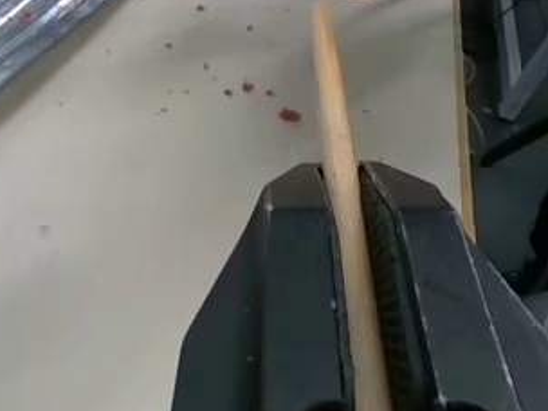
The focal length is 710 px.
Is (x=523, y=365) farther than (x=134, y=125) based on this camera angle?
No

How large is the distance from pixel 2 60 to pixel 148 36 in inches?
2.33

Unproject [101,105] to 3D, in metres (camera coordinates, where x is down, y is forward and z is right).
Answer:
(-0.035, 0.248, -0.060)

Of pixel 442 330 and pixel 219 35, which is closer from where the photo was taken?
pixel 442 330

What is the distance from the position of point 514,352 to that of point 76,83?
21.6 cm

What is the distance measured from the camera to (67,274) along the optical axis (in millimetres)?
201

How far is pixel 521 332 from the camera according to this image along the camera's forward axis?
0.066m

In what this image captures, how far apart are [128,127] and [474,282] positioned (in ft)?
0.627

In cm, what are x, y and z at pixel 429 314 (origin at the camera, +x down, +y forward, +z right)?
(1.0, 6.7, 1.4)

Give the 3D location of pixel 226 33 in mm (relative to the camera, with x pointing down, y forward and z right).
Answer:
(-73, 296, -20)

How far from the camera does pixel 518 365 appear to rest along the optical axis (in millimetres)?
64

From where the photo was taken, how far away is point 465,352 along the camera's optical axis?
0.064 meters

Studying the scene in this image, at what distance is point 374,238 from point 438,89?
24.7 centimetres

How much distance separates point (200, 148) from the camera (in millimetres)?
249

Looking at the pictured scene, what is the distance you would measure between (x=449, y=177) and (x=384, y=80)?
57mm

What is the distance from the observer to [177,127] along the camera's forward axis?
25.2 centimetres

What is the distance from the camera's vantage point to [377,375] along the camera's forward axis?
0.233 feet

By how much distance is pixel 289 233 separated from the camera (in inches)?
2.92

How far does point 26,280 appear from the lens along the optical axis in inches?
7.71

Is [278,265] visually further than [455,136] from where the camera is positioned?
No

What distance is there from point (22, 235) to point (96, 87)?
71 mm
